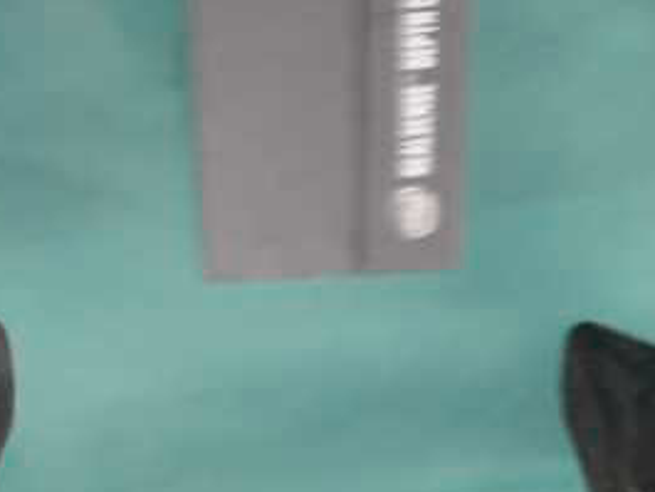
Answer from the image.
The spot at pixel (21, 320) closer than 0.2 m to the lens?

no

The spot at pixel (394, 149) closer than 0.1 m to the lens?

no

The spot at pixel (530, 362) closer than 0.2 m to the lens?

no

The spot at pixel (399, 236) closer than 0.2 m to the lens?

no

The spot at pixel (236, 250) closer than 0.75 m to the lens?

yes

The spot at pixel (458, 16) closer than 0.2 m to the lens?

no

